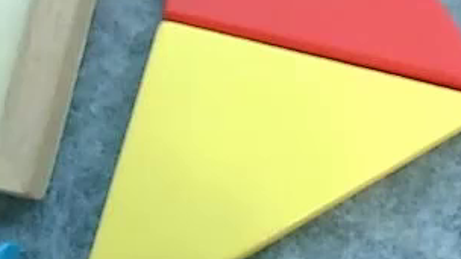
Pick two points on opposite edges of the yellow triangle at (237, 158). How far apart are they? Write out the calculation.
True size ≈ 4.8 cm
Endpoints: (160, 28), (283, 235)
Size in the image = √((283 - 160)² + (235 - 28)²) = 241 px
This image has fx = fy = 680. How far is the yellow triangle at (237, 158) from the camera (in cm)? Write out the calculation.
Depth = focal length · true size / size in the image = 680 · 4.8 / 241 = 13.5 cm
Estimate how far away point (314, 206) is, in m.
0.129
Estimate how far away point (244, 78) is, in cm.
13.3
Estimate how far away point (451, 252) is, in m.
0.138
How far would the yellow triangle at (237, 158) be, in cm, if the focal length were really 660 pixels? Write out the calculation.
Depth = focal length · true size / size in the image = 660 · 4.8 / 241 = 13.1 cm
